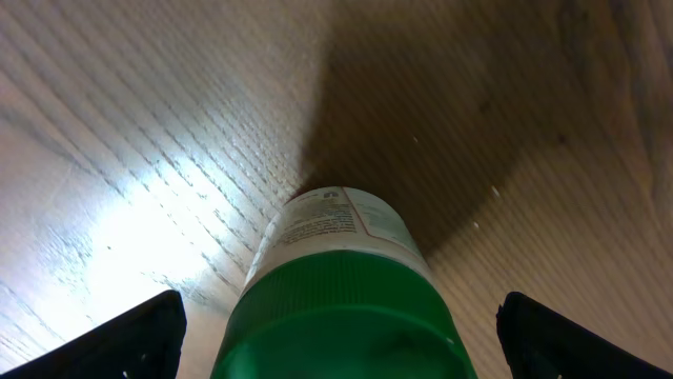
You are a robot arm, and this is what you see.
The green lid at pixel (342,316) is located 1.0 inches from the end effector's fingertips.
